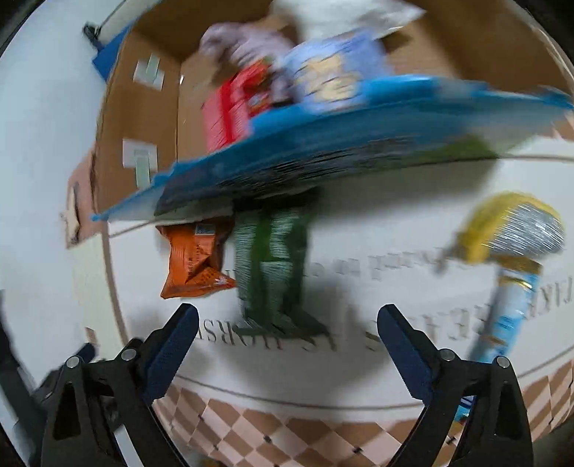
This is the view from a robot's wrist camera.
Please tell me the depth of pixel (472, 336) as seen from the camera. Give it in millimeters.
Approximately 125 mm.
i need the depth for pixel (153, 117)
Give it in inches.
Approximately 8.5 in.
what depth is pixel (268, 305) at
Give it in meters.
Approximately 0.183 m.
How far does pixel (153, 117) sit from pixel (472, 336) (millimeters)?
Approximately 393 mm.
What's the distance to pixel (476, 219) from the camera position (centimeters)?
Approximately 12.4 cm.
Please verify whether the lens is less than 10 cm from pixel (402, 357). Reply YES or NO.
YES.
